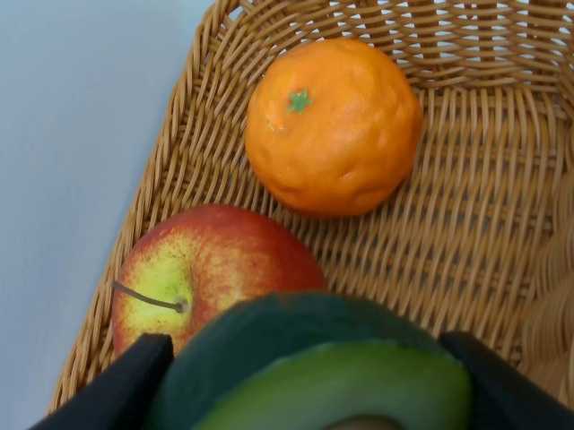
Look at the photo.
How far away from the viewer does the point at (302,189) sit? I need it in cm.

From where the picture was taken, the point at (302,189) is about 18.9 cm away.

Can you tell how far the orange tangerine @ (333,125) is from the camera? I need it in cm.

The distance from the camera to the orange tangerine @ (333,125) comes out to 18.1 cm.

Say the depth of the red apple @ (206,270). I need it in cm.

The image puts the red apple @ (206,270) at a depth of 17.0 cm.

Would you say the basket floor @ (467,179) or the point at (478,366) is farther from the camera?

Seen from the camera, of the basket floor @ (467,179) and the point at (478,366) the further one is the basket floor @ (467,179).

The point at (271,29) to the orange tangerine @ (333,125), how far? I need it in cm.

Taking depth into account, the point at (271,29) and the orange tangerine @ (333,125) are 8.1 cm apart.

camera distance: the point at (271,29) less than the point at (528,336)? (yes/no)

No

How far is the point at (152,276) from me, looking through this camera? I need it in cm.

The point at (152,276) appears at a camera distance of 18.2 cm.

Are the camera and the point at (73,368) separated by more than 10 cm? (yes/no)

Yes

